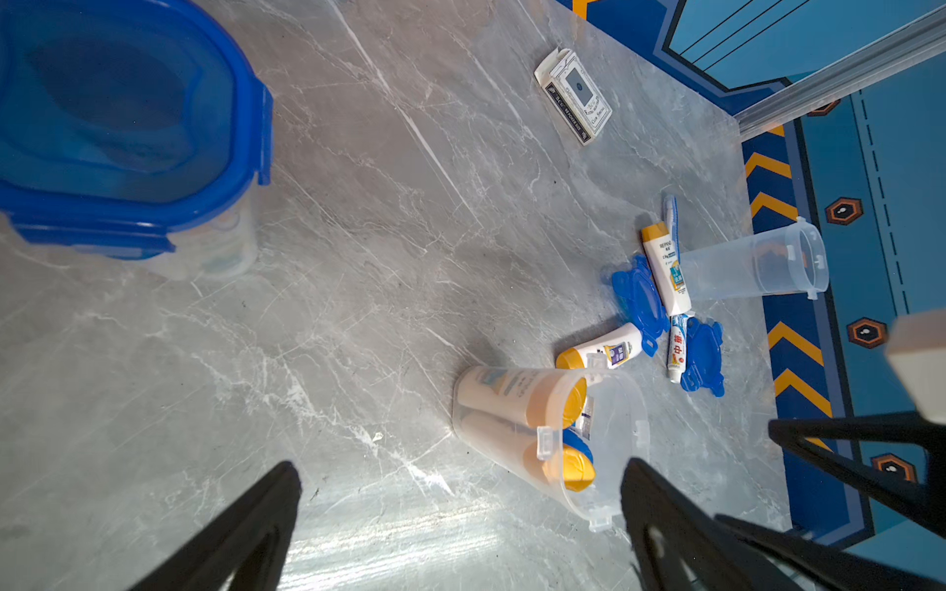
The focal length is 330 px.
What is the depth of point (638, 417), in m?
0.212
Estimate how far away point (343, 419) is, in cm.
25.4
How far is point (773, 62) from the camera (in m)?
0.578
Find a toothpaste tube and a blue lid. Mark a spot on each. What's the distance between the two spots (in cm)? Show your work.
Toothpaste tube: pixel (678, 321), depth ≈ 46.3 cm
Blue lid: pixel (635, 290), depth ≈ 42.2 cm
Offset across the image ≈ 9.1 cm
Depth offset = 46.3 - 42.2 = 4.1 cm
Total distance = √(offset across the image² + depth offset²) = √(9.1² + 4.1²) = 10.0 cm
